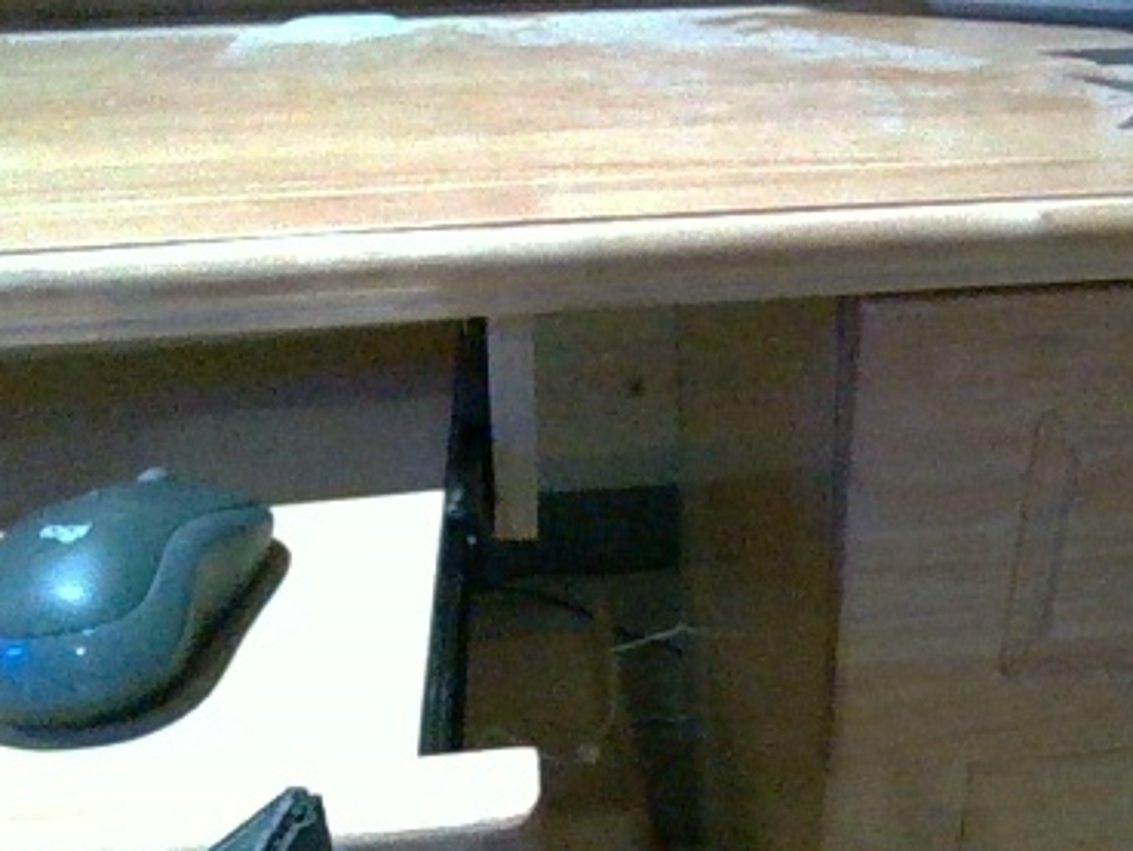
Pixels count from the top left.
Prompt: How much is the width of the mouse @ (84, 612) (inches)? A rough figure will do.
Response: Probably around 2 in.

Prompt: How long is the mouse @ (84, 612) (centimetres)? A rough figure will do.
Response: Somewhere around 7 cm.

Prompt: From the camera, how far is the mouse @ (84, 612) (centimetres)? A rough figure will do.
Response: About 27 cm from the camera.

